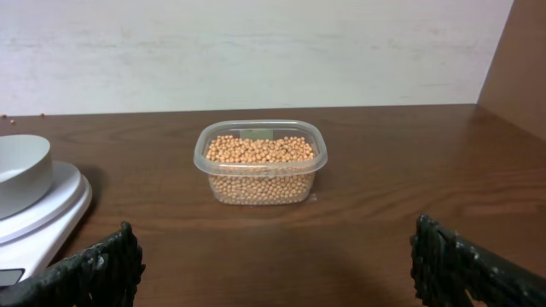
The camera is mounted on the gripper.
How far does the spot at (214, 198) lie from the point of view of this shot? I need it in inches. 14.4 inches
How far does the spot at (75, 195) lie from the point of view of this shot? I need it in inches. 12.7 inches
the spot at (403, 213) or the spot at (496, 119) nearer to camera the spot at (403, 213)
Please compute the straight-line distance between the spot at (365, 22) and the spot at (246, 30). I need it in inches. 9.2 inches
